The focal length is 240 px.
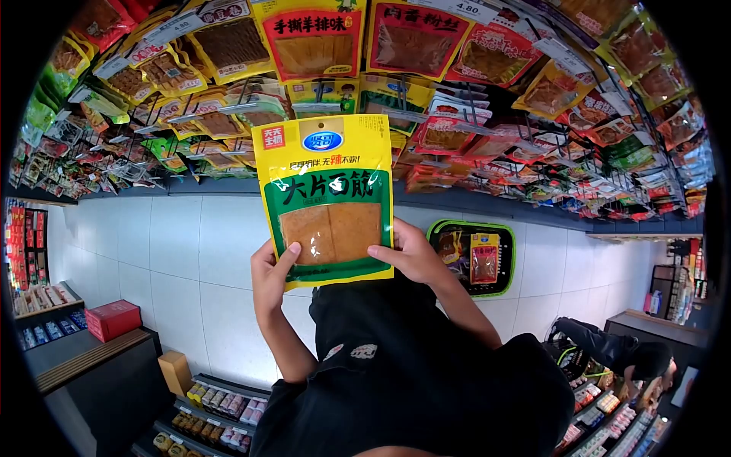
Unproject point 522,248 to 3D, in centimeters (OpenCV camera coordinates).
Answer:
(121.6, 11.1, 149.6)

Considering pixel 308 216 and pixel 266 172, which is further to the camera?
pixel 308 216

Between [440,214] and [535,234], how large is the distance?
876 mm

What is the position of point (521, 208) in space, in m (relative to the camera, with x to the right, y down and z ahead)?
(1.104, -0.175, 1.362)

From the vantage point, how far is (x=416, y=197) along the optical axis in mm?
1373

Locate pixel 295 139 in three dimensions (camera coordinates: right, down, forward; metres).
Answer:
(-0.089, -0.125, 0.286)

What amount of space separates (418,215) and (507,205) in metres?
0.618

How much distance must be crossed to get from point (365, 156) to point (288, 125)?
11.3 cm

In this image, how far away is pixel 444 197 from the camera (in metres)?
1.336

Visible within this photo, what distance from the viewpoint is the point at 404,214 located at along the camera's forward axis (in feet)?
5.121

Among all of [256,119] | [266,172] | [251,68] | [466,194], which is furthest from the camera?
[466,194]

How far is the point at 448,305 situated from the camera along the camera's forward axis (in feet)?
1.156

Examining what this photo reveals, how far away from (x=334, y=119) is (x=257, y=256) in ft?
0.737

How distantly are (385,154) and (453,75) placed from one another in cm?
32.8

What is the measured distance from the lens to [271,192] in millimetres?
307

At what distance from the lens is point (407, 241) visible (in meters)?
0.338

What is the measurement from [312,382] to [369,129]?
0.358m

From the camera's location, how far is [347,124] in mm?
294

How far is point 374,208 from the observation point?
343 mm

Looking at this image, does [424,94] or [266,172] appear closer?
[266,172]

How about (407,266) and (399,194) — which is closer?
(407,266)

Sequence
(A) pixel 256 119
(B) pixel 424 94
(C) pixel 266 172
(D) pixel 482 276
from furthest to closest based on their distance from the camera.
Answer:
1. (D) pixel 482 276
2. (A) pixel 256 119
3. (B) pixel 424 94
4. (C) pixel 266 172

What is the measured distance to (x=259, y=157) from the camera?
28.1 centimetres
